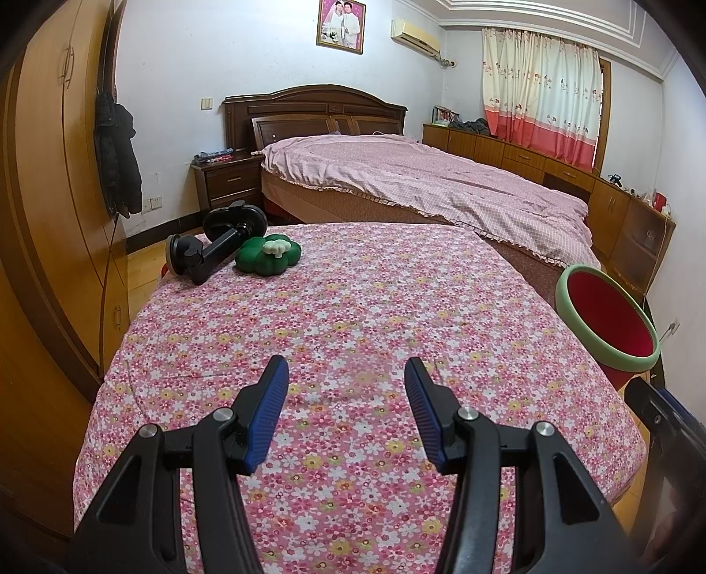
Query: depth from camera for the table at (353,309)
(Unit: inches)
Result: 11.8 inches
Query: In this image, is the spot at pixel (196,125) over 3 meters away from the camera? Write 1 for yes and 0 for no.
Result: 0
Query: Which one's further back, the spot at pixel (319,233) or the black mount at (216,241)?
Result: the spot at pixel (319,233)
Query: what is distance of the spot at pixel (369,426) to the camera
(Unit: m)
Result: 0.190 meters
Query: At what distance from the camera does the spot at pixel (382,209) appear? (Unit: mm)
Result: 1050 millimeters
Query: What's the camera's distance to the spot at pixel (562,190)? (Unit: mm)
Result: 2095 millimeters
